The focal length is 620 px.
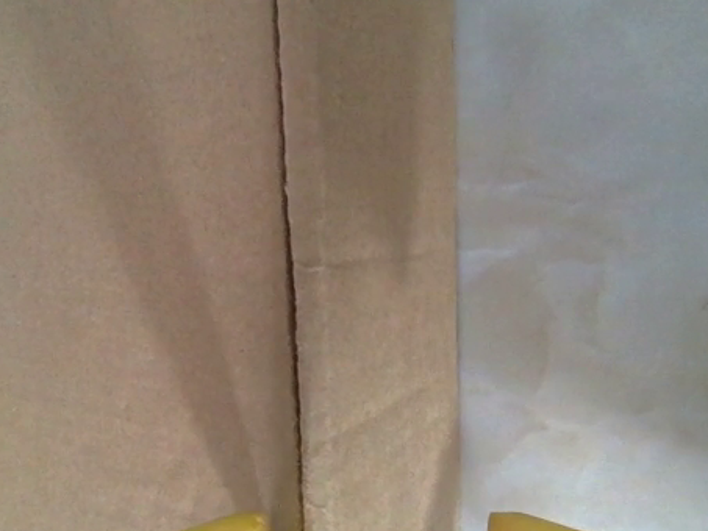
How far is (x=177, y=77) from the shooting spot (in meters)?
0.100

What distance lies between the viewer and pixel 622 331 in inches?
4.31

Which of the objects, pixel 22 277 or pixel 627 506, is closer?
pixel 627 506

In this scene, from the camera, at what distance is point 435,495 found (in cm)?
10.8

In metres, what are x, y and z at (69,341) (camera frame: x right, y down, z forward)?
(-0.058, 0.016, 0.127)

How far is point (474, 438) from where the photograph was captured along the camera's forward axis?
12.6 cm

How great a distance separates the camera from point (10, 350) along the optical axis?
0.470ft

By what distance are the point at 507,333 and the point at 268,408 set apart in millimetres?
53

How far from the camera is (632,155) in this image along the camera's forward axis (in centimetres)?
10.7

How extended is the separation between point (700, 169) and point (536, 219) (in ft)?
0.094

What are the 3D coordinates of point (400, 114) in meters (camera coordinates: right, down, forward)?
(0.007, -0.023, 0.095)

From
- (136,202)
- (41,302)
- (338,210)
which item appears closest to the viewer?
(338,210)

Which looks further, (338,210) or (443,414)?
(443,414)

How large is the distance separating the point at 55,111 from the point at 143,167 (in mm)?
28

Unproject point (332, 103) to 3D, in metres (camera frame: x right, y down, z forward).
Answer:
(-0.003, -0.021, 0.084)

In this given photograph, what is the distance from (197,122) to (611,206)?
2.85 inches

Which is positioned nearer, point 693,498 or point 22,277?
point 693,498

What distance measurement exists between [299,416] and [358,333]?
0.59 inches

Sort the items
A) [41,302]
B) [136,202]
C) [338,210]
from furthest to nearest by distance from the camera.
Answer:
[41,302] > [136,202] > [338,210]

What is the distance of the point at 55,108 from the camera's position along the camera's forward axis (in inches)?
4.76

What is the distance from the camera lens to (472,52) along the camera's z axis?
0.121 metres

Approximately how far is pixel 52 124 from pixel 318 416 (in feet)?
0.265

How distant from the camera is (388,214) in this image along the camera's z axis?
0.304 feet
